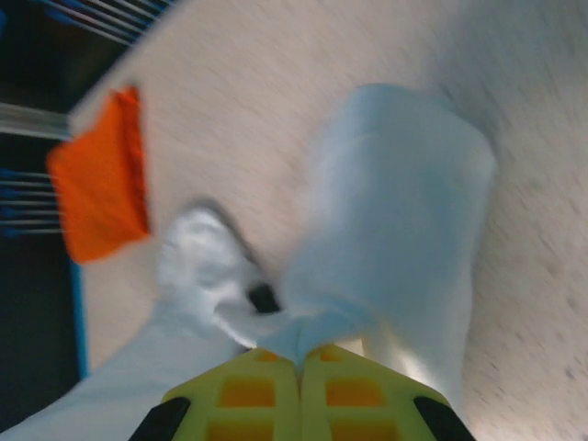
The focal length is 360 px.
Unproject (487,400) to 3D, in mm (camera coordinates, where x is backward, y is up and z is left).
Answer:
(-206, -102, -111)

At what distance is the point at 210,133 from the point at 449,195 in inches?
10.27

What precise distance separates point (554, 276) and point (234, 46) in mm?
324

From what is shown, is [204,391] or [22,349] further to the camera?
[22,349]

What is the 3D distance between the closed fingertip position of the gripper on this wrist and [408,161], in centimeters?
15.6

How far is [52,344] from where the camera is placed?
0.679 metres

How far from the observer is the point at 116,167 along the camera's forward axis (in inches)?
19.32

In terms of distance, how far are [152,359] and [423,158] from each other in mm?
320

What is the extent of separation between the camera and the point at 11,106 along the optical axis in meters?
0.660

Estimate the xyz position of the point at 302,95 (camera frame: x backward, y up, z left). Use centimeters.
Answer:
(-29.4, 10.6, -0.6)

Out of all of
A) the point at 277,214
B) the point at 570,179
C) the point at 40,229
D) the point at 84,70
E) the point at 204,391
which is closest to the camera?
the point at 204,391

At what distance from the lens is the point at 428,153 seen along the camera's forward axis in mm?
211

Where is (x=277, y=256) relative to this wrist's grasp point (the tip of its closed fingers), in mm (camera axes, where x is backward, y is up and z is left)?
(-223, 6, 17)

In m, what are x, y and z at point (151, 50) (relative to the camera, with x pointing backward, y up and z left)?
(-0.461, 0.225, 0.187)

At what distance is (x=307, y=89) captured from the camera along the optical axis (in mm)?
290

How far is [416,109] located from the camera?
22.0 centimetres

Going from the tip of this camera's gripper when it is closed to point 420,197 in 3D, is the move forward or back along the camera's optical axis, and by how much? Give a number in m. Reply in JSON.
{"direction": "forward", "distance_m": 0.115}

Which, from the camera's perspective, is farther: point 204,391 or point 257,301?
point 257,301

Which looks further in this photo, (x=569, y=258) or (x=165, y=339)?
(x=165, y=339)

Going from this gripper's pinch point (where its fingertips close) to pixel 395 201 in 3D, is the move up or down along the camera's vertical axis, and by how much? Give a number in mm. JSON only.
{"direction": "up", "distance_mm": 48}

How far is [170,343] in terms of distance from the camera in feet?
1.214

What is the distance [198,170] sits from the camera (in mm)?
394

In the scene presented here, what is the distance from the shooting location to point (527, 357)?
192mm

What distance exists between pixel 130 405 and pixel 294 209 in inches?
9.22

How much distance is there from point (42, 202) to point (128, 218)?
0.351 meters

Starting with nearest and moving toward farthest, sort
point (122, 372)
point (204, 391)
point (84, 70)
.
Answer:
1. point (204, 391)
2. point (122, 372)
3. point (84, 70)

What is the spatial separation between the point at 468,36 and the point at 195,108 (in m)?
0.284
